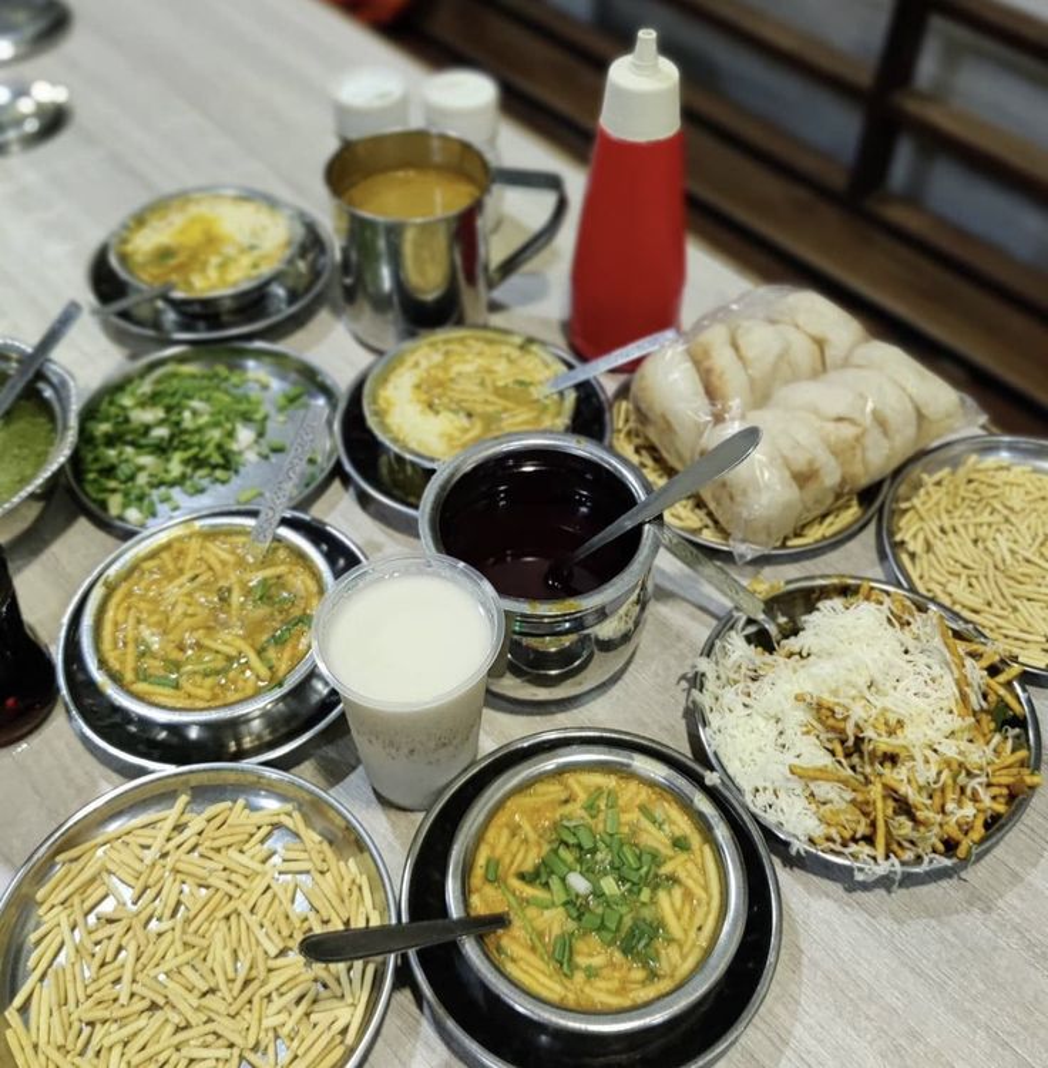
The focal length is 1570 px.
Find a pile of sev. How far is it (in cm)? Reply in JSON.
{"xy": [870, 731], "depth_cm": 79.5}
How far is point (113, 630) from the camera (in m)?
0.847
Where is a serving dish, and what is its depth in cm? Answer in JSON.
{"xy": [785, 618], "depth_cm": 86.2}
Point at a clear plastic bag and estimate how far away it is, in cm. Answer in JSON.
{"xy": [793, 406], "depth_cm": 91.7}
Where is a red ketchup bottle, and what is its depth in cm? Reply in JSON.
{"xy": [631, 210], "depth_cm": 95.5}
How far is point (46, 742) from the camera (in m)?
0.842
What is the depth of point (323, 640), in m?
0.753
